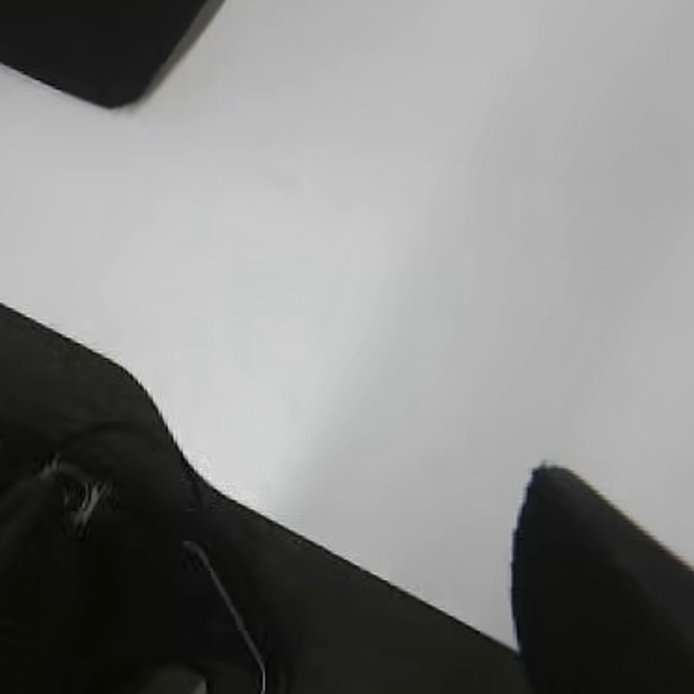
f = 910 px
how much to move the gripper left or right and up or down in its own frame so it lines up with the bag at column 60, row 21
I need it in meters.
0.08 to the left; 0.05 up

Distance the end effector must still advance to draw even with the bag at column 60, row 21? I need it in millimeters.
244

